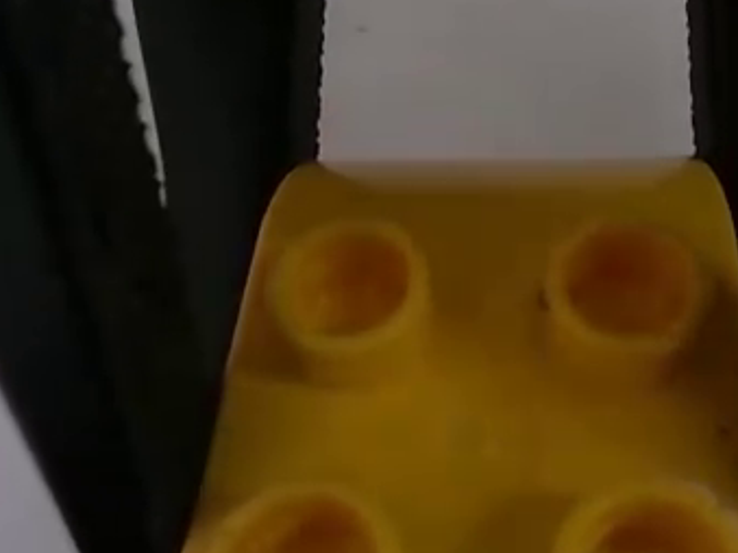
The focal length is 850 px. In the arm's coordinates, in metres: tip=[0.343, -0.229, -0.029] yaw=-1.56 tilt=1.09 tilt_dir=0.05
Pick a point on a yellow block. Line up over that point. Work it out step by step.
Yellow block: pixel (488, 510)
Going straight down, the gripper lands at: (504, 523)
Offset right in the image ~ 0.002 m
Offset up in the image ~ -0.010 m
Image right, in the arm's axes = (cos(yaw), sin(yaw)) = (cos(-1.56), sin(-1.56)) = (0.011, -1.000)
Image up, in the arm's axes = (-sin(yaw), cos(yaw)) = (1.000, 0.011)
Move = offset right * image right + offset up * image up = 0.002 * (0.011, -1.000) + (-0.010) * (1.000, 0.011) = (-0.010, -0.002) m
Goal = tip + move = (0.343, -0.229) + (-0.010, -0.002) = (0.333, -0.231) m
Distance to move = sqrt((-0.010)**2 + (-0.002)**2) = 0.010 m
Lined up before moving (within 0.02 m)? 0.010 < 0.02, so yes
